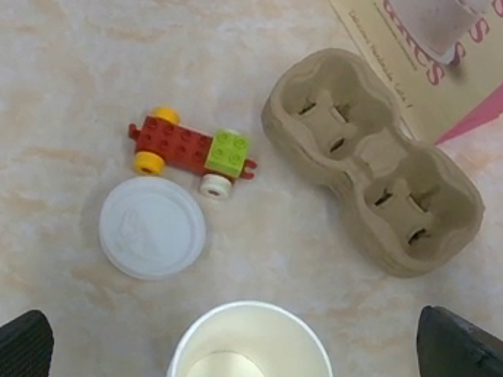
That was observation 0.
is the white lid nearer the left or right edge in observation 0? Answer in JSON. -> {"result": "left"}
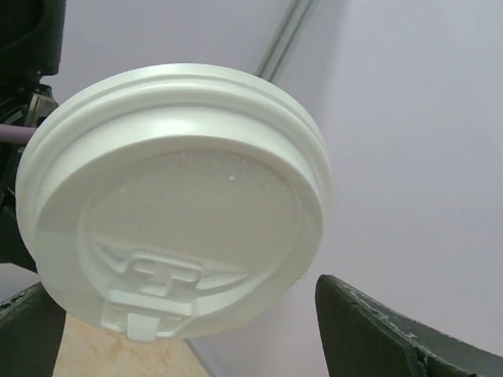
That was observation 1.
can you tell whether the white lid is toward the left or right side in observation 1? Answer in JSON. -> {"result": "left"}
